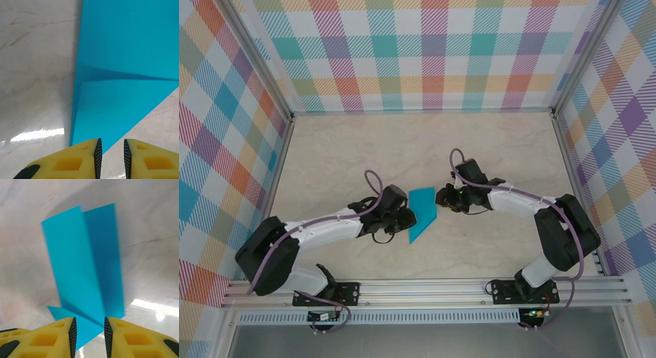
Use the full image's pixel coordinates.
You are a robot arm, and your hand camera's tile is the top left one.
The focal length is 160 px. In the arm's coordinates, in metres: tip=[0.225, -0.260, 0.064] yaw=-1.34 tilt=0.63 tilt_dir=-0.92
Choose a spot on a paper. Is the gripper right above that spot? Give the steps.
Paper: pixel (138, 48)
Spot straight below the gripper: (79, 119)
Error right in the picture ≈ 0.059 m
Error up in the picture ≈ 0.056 m
Picture right, in the arm's axes = (cos(yaw), sin(yaw)) = (cos(-1.34), sin(-1.34)) = (0.229, -0.973)
Picture up, in the arm's axes = (-sin(yaw), cos(yaw)) = (0.973, 0.229)
Move = error right × picture right + error up × picture up = 0.059 × (0.229, -0.973) + 0.056 × (0.973, 0.229) = (0.068, -0.045) m
New position = tip + move = (0.225, -0.260) + (0.068, -0.045) = (0.293, -0.305) m
Distance to move = √(0.068² + (-0.045)²) = 0.082 m
Lined up (within 0.02 m)? 0.082 ≥ 0.02, so no
